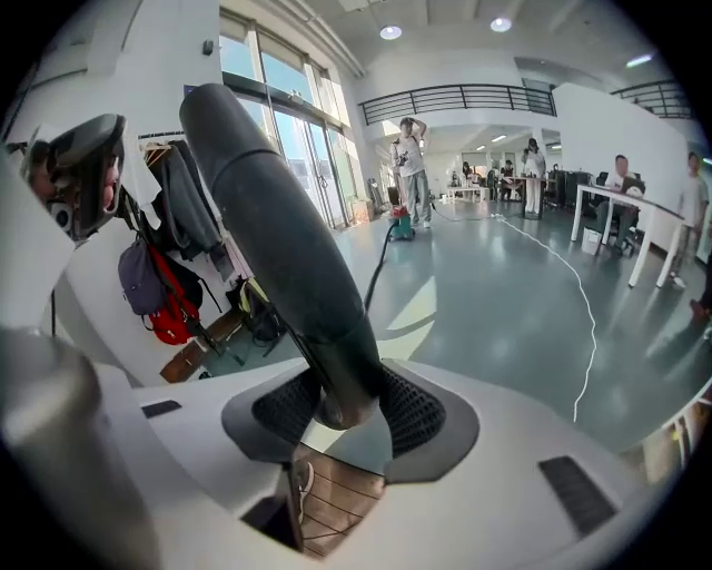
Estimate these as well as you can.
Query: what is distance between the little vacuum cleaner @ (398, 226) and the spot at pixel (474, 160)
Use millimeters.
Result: 8601 millimeters.
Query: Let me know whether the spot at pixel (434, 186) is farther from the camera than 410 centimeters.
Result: Yes.
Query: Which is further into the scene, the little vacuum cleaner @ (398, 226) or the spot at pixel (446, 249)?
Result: The little vacuum cleaner @ (398, 226).
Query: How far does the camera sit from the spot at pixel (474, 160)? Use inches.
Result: 246.3 inches.
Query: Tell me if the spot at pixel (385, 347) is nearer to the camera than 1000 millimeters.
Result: Yes.
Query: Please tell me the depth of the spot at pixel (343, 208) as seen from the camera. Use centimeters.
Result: 376.4 centimeters.
